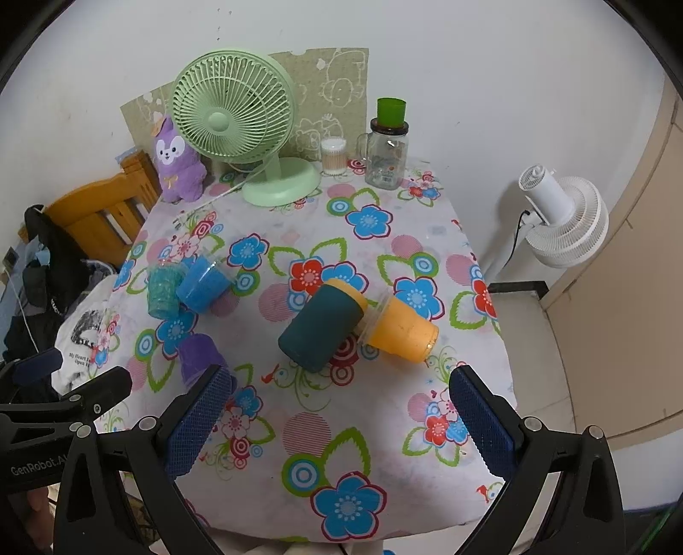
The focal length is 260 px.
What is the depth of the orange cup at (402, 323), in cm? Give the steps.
Real size ≈ 5.9 cm
Edges: (388, 352), (411, 307)
Apparent size = √((411 − 388)² + (352 − 307)²) = 51 px
Depth = focal length × real size / apparent size = 260 × 5.9 / 51 = 30.1 cm
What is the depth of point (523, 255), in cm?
97.0
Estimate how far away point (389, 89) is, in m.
0.439
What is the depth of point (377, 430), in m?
0.280
